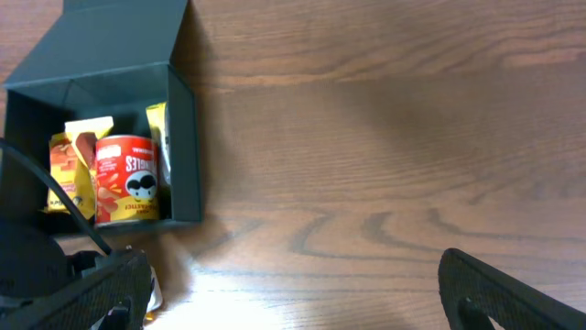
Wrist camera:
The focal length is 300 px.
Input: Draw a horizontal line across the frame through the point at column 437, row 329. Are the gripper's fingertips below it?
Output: No.
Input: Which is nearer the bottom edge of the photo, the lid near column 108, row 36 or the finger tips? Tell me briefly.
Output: The finger tips are closer to the bottom edge than the lid near column 108, row 36.
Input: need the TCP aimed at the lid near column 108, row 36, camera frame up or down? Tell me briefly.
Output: That's a move up.
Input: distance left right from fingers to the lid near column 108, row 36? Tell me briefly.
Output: 23.9cm to the left, more or less.
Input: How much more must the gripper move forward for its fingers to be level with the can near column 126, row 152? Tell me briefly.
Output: That'd be 23.4cm.
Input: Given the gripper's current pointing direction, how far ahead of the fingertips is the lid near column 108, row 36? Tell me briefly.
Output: 34.3cm.
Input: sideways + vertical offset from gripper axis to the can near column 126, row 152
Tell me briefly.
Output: Move the gripper 18.5cm to the left and 5.5cm down.
